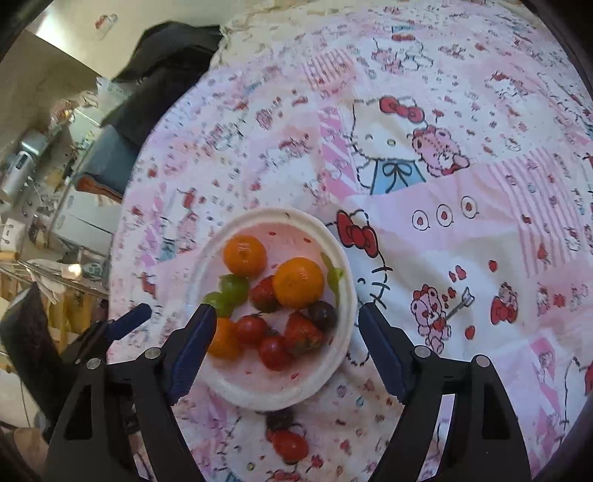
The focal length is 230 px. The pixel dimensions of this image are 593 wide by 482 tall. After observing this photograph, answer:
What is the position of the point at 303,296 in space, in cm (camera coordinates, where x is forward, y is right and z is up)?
(17.8, 0.6, -4.4)

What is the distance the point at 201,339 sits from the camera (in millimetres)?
89

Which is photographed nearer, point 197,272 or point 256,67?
point 197,272

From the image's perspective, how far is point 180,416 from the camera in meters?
0.201

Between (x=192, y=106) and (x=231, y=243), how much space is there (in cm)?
45.5

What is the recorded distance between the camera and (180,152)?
0.392m

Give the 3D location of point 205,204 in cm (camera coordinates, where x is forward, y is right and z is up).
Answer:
(30.2, -12.8, 5.2)

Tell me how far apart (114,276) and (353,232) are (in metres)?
0.446

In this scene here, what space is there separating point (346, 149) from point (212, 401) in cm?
31.4

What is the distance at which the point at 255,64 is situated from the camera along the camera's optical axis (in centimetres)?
49.0

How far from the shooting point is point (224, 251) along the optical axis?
22.4 centimetres

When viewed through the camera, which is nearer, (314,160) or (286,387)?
(286,387)

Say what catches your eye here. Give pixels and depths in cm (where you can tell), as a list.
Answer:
- dark grape (322, 315): 16.8 cm
- dark fruit (278, 419): 15.7 cm
- red tomato (290, 445)
- white plate (344, 349): 15.0 cm

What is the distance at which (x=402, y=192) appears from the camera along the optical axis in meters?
0.175

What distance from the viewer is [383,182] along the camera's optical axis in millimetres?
188

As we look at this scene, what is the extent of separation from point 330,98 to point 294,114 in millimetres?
56

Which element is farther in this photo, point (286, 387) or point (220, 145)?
point (220, 145)

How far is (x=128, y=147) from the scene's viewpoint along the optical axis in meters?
0.442
